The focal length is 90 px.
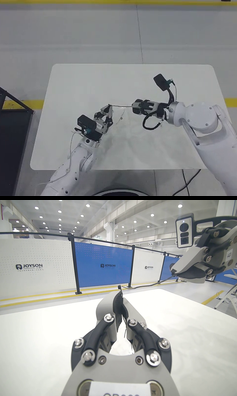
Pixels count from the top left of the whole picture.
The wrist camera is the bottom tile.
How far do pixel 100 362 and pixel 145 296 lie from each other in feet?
1.771

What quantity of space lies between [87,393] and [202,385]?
25.0 cm

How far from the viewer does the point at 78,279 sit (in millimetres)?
1960

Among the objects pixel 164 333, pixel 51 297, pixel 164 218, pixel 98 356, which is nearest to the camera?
pixel 98 356

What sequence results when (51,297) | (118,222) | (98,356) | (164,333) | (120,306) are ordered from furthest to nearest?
1. (118,222)
2. (51,297)
3. (164,333)
4. (120,306)
5. (98,356)

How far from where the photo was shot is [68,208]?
3.760 metres

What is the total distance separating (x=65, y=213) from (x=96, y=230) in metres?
1.797

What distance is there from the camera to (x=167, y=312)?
410 millimetres

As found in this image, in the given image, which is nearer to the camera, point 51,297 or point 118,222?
point 51,297

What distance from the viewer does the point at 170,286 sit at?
10.522 ft

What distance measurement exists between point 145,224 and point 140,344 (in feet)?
20.792

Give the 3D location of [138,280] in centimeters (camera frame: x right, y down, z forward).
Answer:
(59.0, -56.6, 291.0)

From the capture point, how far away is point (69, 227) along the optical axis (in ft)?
17.565

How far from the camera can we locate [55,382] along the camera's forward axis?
0.152 meters

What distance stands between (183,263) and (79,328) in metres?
0.324

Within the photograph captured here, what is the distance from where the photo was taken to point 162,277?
337.0 cm

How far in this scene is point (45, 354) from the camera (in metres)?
0.199

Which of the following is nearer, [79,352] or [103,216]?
[79,352]

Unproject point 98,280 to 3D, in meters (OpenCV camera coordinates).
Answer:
(-0.554, -0.449, 2.219)

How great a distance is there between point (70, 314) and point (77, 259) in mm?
1836

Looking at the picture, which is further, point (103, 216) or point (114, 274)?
point (103, 216)

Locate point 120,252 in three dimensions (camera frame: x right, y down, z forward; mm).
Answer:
(-2, -1147, 2215)

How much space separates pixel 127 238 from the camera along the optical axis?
5.485 meters
